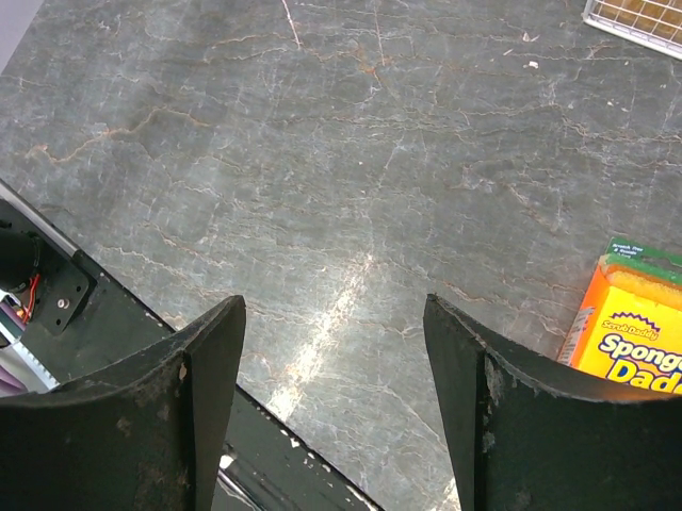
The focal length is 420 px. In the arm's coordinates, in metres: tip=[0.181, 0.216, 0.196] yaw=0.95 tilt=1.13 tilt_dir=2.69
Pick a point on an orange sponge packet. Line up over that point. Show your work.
Orange sponge packet: pixel (623, 340)
Spot straight below the gripper: (413, 329)
Offset right in the image ≈ 0.121 m
Offset up in the image ≈ -0.012 m
Image right, in the arm's axes = (cos(yaw), sin(yaw)) = (cos(0.95), sin(0.95)) = (0.582, 0.813)
Image up, in the arm's axes = (-sin(yaw), cos(yaw)) = (-0.813, 0.582)
Move = offset right · image right + offset up · image up = 0.121 · (0.582, 0.813) + (-0.012) · (-0.813, 0.582) = (0.080, 0.091) m
Target = tip + move = (0.181, 0.216) + (0.080, 0.091) = (0.261, 0.307) m
Distance to move = √(0.080² + 0.091²) = 0.121 m
Lined up before moving (within 0.02 m)? 0.121 ≥ 0.02, so no
